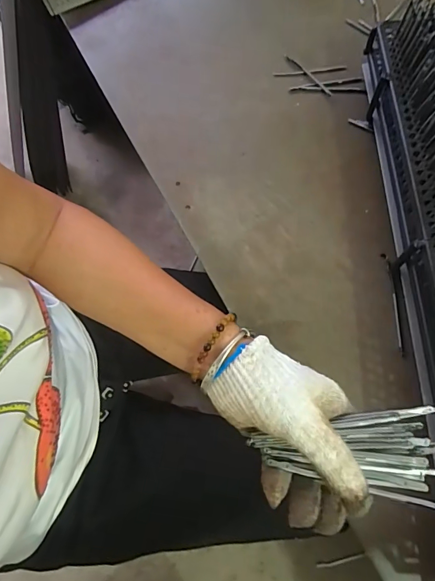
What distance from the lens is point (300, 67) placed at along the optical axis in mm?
541

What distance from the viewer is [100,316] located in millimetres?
350

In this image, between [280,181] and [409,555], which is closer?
[409,555]

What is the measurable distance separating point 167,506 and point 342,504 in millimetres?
235

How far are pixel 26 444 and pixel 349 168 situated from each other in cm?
44.8

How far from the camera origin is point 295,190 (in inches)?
18.96

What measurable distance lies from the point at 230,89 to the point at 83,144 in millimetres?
798

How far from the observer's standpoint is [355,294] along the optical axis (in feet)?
1.419

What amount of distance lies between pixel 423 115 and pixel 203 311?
1.018ft

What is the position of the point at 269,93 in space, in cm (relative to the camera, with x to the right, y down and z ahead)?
(7.4, -28.3, 53.7)

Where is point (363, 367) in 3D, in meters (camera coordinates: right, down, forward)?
(0.150, 0.077, 0.410)

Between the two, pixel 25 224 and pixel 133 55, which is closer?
pixel 25 224

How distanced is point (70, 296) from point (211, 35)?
0.487 m

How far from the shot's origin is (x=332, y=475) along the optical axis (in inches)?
10.21

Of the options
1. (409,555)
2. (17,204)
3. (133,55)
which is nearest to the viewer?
(17,204)

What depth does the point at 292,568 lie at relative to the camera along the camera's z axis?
842 millimetres

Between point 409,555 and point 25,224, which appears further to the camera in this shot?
point 409,555

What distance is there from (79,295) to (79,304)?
12 millimetres

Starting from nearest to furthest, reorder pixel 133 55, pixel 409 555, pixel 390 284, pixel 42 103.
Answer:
pixel 409 555 < pixel 390 284 < pixel 133 55 < pixel 42 103

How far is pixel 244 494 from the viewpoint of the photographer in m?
0.434

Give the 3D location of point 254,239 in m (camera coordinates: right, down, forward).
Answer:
(0.044, -0.063, 0.467)

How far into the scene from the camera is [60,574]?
0.887 meters

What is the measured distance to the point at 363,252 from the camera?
1.464 ft
